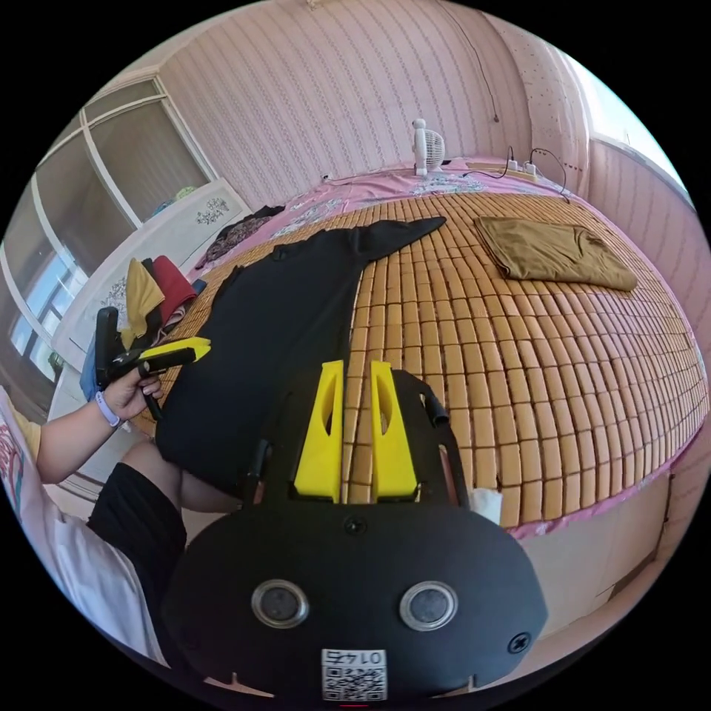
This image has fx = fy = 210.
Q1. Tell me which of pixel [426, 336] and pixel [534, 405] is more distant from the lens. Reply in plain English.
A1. The farther one is pixel [426, 336].

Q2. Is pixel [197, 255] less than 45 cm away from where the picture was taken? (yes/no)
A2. no

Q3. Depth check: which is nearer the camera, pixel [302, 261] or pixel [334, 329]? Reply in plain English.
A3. Pixel [334, 329], it seems.

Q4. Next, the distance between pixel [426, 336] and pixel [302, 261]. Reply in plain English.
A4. 39.3 cm

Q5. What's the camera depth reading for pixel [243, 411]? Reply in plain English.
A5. The depth is 27.6 cm.

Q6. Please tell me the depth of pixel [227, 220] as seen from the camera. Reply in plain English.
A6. About 133.5 cm.

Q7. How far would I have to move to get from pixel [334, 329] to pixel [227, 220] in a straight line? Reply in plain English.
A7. About 188.6 cm apart.

